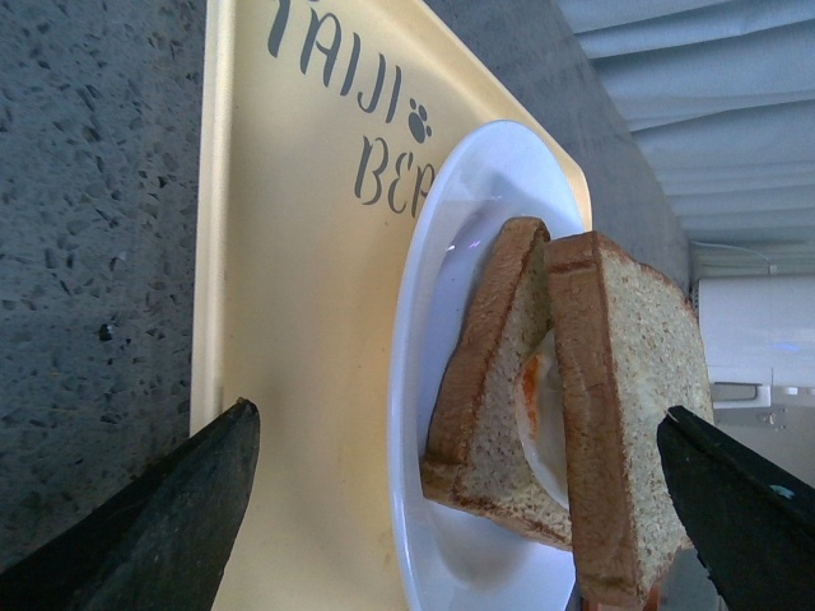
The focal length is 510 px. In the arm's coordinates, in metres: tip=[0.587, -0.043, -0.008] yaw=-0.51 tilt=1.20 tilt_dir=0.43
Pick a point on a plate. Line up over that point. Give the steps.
Plate: at (460, 560)
Going straight down, the gripper lands at: (394, 422)
Error right in the image: about 0.079 m
Error up in the image: about -0.037 m
Image right, in the arm's axes = (cos(yaw), sin(yaw)) = (cos(-0.51), sin(-0.51)) = (0.873, -0.488)
Image up, in the arm's axes = (-sin(yaw), cos(yaw)) = (0.488, 0.873)
Move = error right * image right + error up * image up = 0.079 * (0.873, -0.488) + (-0.037) * (0.488, 0.873) = (0.051, -0.071) m
New position = tip + move = (0.587, -0.043) + (0.051, -0.071) = (0.638, -0.114) m
Distance to move = sqrt(0.051^2 + (-0.071)^2) = 0.087 m
Lined up already (within 0.02 m)? 0.087 >= 0.02, so no
